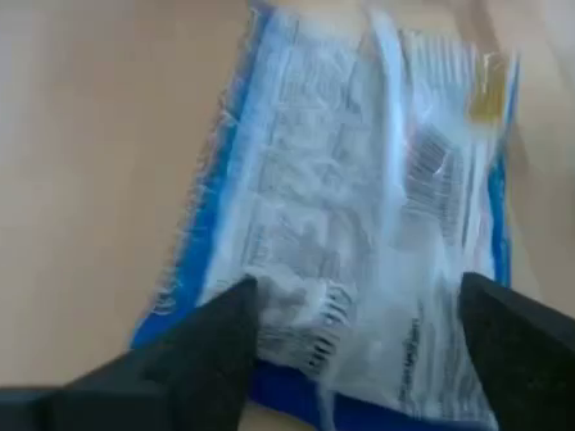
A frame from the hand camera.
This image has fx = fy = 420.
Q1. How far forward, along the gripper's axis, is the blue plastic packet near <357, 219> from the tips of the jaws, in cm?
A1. 3.0

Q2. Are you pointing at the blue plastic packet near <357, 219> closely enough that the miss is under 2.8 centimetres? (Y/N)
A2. Y

